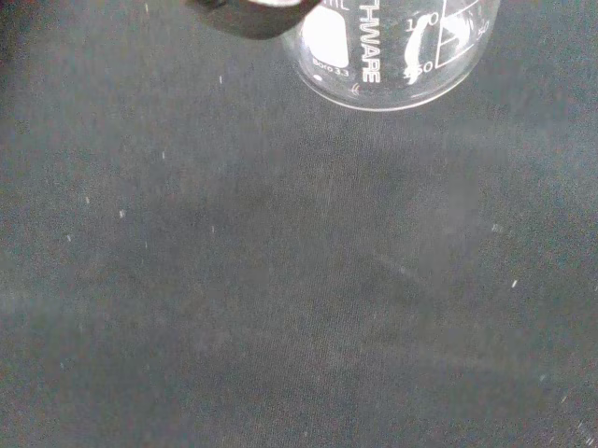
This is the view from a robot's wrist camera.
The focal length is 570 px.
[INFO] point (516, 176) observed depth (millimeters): 207
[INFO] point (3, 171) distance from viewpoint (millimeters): 229
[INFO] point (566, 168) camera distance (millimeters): 207
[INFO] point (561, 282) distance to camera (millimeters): 188
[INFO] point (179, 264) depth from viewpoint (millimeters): 203
